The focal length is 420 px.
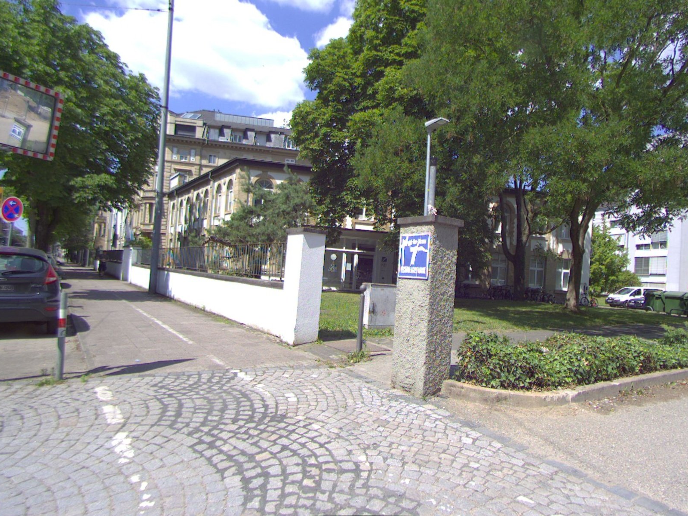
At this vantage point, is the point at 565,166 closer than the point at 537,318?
Yes

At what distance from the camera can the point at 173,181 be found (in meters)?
42.9

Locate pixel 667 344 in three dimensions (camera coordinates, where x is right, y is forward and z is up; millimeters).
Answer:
(6003, 7544, -1533)

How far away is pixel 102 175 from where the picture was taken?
24.1 metres

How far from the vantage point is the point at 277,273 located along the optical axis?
8272mm

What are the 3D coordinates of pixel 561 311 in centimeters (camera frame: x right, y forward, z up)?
(814, 1543, -192)

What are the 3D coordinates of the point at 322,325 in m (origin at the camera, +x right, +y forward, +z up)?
(-0.42, 8.58, -1.31)

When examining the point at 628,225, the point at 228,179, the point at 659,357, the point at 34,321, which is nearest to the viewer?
the point at 659,357

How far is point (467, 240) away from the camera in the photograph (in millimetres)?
17310

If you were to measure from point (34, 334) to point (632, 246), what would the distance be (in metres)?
62.7

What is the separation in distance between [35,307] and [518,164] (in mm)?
10017

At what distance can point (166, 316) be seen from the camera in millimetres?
9638

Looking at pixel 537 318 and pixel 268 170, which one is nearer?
pixel 537 318

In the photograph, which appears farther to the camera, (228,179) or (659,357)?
(228,179)

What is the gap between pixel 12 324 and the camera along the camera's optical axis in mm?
8262

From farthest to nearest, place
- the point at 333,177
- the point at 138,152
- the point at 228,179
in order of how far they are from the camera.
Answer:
1. the point at 228,179
2. the point at 138,152
3. the point at 333,177

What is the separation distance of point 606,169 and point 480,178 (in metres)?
2.85

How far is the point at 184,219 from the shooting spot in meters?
38.6

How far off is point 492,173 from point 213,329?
7113 millimetres

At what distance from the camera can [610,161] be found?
9.09m

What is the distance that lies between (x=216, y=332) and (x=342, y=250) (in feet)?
62.3

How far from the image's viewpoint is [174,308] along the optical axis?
11187 mm

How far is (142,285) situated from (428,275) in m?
17.2
